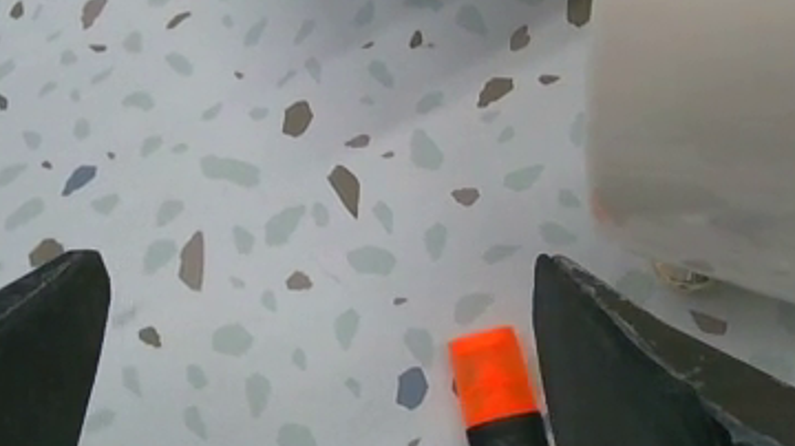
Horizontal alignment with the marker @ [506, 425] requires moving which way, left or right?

right

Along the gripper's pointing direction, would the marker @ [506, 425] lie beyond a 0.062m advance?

no

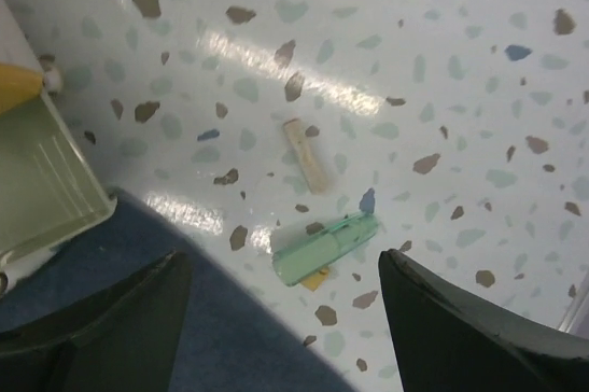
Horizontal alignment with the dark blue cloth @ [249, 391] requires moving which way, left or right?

left

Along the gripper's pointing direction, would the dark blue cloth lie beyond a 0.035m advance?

no

